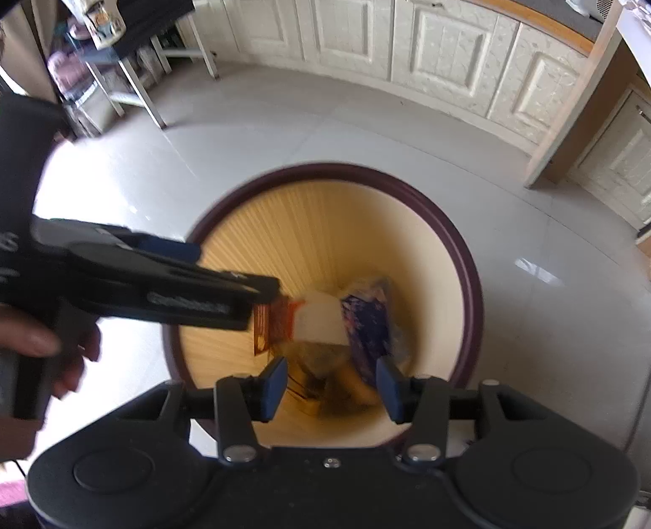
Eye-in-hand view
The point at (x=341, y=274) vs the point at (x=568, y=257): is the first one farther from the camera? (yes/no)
No
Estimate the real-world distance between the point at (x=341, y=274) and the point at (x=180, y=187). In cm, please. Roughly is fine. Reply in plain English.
Just about 76cm.
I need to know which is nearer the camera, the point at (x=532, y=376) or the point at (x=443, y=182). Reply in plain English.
The point at (x=532, y=376) is nearer.
